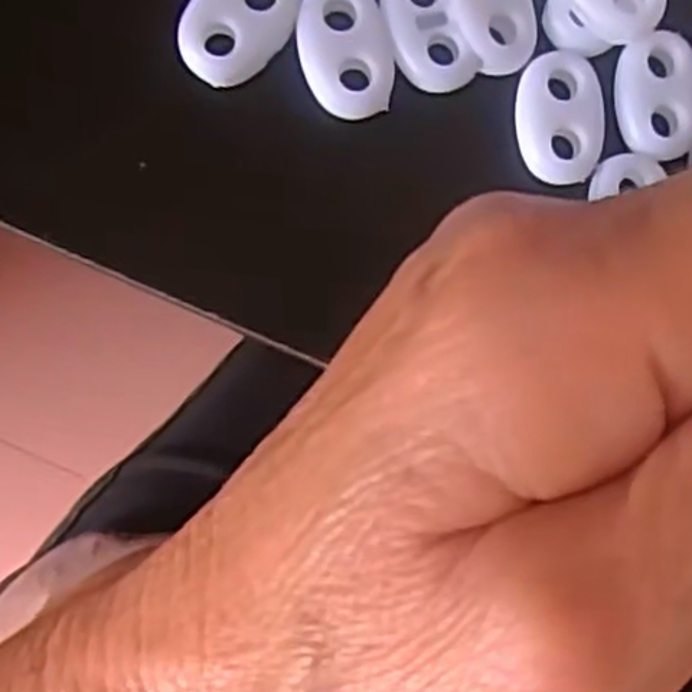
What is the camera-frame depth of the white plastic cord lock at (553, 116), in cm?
16.4
